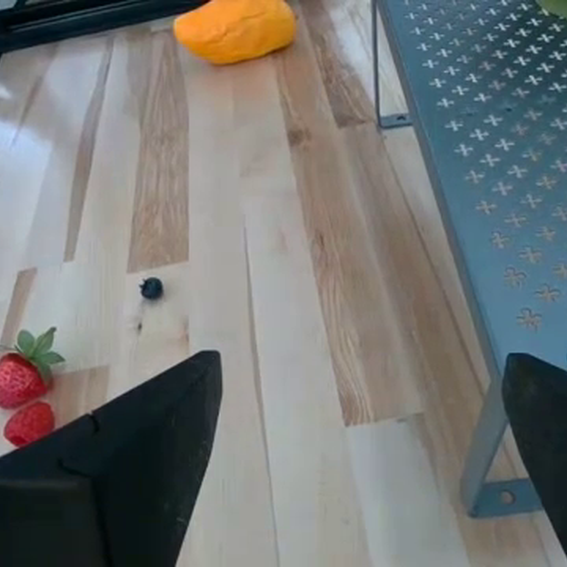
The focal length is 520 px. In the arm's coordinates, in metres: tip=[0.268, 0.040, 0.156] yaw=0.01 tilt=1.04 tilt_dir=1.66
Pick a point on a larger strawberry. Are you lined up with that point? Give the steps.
Larger strawberry: pixel (22, 372)
Spot straight below the gripper: (393, 552)
Gap right in the picture ≈ -0.209 m
Gap up in the picture ≈ 0.097 m
Picture right, in the arm's axes = (cos(yaw), sin(yaw)) = (cos(0.01), sin(0.01)) = (1.000, 0.010)
Picture up, in the arm's axes = (-sin(yaw), cos(yaw)) = (-0.010, 1.000)
Move = gap right × picture right + gap up × picture up = -0.209 × (1.000, 0.010) + 0.097 × (-0.010, 1.000) = (-0.210, 0.095) m
Target = tip + move = (0.268, 0.040) + (-0.210, 0.095) = (0.058, 0.135) m
Length of the move = √((-0.210)² + 0.095²) = 0.230 m
Lined up (within 0.02 m)? 0.230 ≥ 0.02, so no
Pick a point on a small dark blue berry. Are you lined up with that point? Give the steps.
Small dark blue berry: pixel (151, 289)
Spot straight below the gripper: (393, 552)
Gap right in the picture ≈ -0.150 m
Gap up in the picture ≈ 0.168 m
Picture right, in the arm's axes = (cos(yaw), sin(yaw)) = (cos(0.01), sin(0.01)) = (1.000, 0.010)
Picture up, in the arm's axes = (-sin(yaw), cos(yaw)) = (-0.010, 1.000)
Move = gap right × picture right + gap up × picture up = -0.150 × (1.000, 0.010) + 0.168 × (-0.010, 1.000) = (-0.152, 0.167) m
Target = tip + move = (0.268, 0.040) + (-0.152, 0.167) = (0.116, 0.207) m
Length of the move = √((-0.152)² + 0.167²) = 0.226 m
Lined up (within 0.02 m)? 0.226 ≥ 0.02, so no
